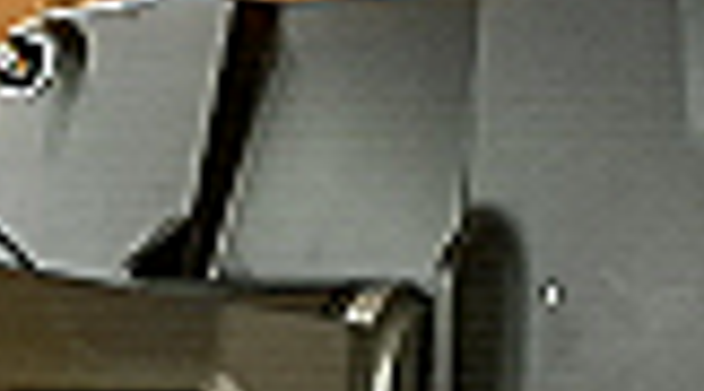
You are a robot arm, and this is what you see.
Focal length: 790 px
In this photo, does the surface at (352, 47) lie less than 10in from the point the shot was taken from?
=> no
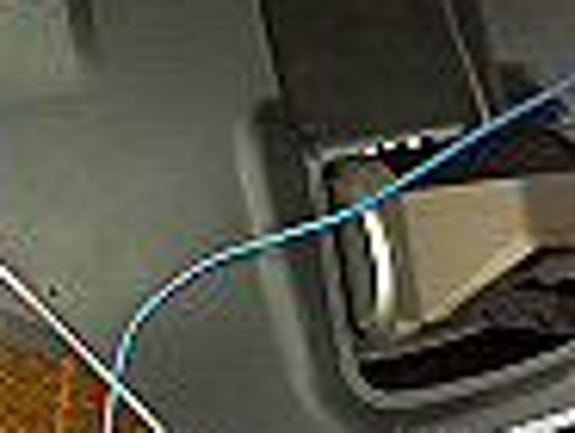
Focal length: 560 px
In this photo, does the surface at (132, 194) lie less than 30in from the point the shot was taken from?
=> yes
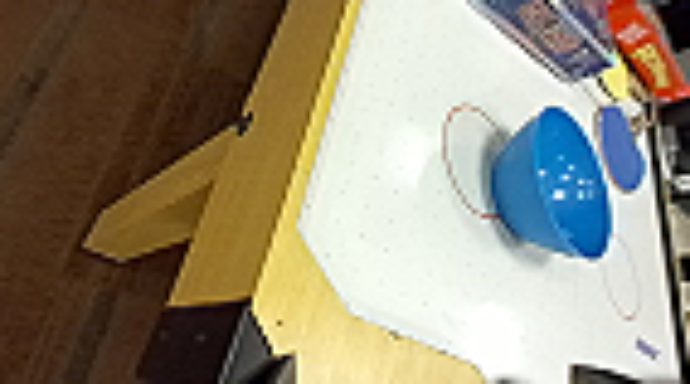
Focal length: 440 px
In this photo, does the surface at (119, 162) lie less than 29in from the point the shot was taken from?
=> no
